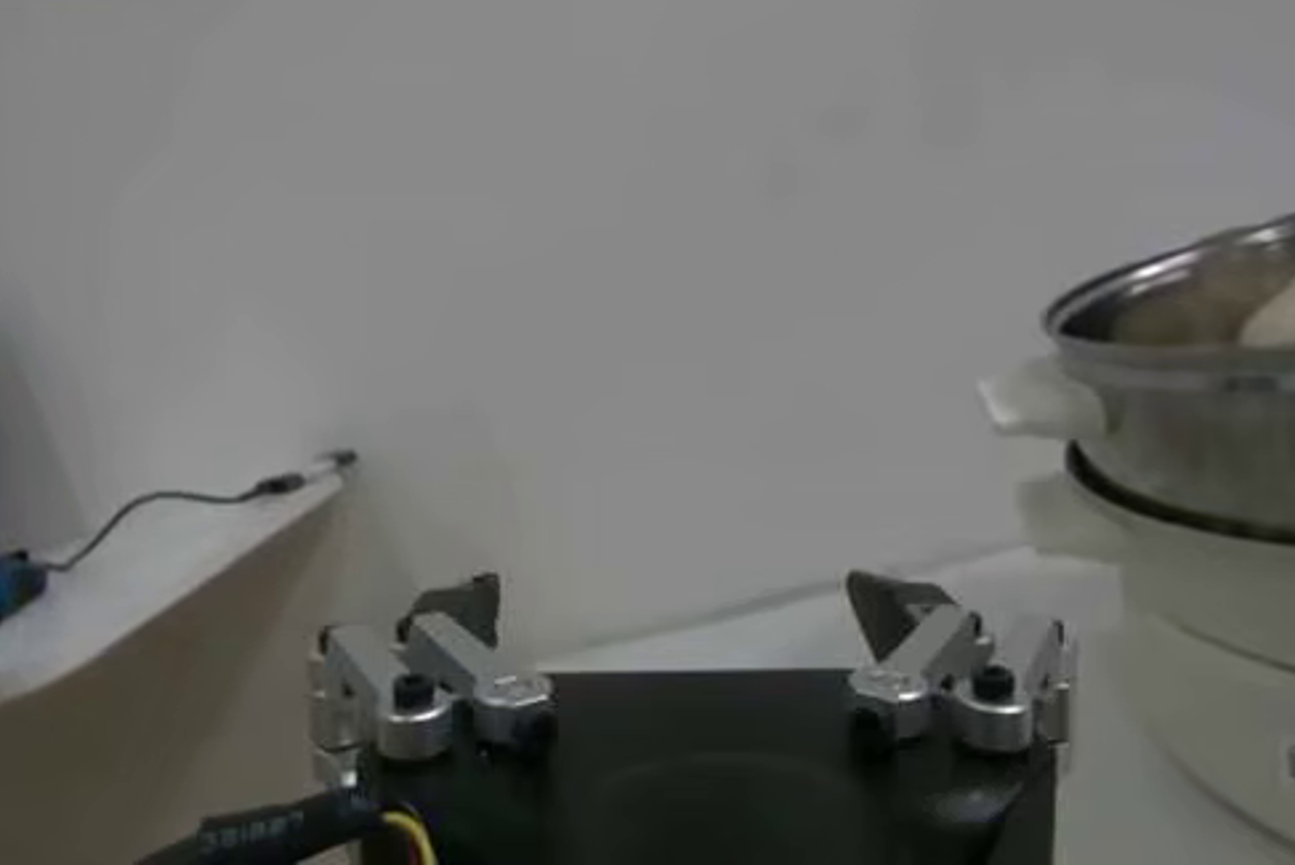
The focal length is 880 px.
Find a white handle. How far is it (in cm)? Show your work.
Position in the image: (1038, 403)
Edges: (982, 399), (1096, 399)
Size in the image = 1096 - 982 = 114 px
Real size ~ 5.1 cm
Depth = focal length * real size / size in the image = 880 * 5.1 / 114 = 39.4 cm
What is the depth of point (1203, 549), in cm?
33.3
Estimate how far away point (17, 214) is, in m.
0.759
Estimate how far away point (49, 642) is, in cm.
44.6
